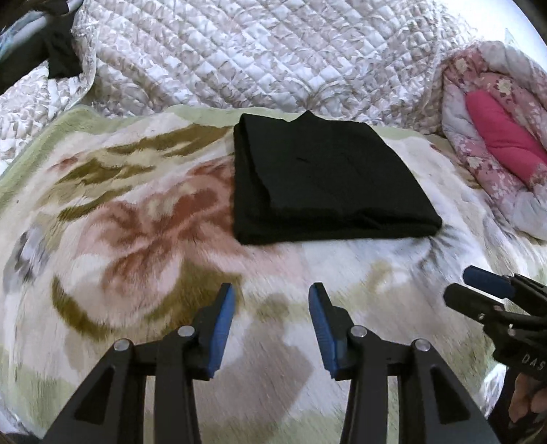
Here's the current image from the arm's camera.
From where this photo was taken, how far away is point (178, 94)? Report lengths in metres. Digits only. 0.344
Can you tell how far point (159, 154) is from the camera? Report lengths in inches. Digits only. 9.8
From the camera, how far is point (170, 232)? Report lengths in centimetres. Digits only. 17.9
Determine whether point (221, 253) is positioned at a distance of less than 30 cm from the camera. Yes.
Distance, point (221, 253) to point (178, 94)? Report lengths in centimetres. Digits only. 35.1
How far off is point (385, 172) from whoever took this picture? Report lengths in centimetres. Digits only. 22.8
